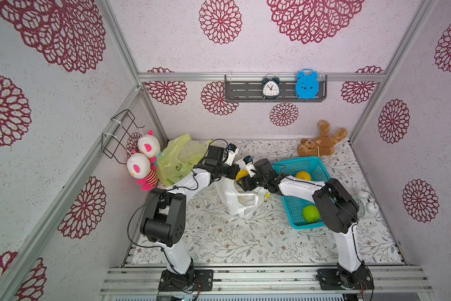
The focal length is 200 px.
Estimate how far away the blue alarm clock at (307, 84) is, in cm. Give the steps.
Real span ≈ 10.8 cm
Edges: (295, 84), (319, 84)
Span in pixels = 319 - 295 = 24 px
Depth = focal length × real span / span in pixels = 200 × 10.8 / 24 = 90.0 cm
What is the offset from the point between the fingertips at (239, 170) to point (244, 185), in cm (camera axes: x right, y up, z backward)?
2.6, -6.1, 6.8
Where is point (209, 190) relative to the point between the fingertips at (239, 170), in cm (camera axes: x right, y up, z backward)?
-15.9, -10.6, -6.9
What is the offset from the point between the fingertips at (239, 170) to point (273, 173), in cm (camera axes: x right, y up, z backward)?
14.2, -0.3, 15.6
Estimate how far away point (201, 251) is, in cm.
82.7
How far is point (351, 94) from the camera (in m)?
1.047
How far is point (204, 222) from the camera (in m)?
0.907
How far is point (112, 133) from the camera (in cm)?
75.4
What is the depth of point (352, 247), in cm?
59.7
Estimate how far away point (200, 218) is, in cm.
91.9
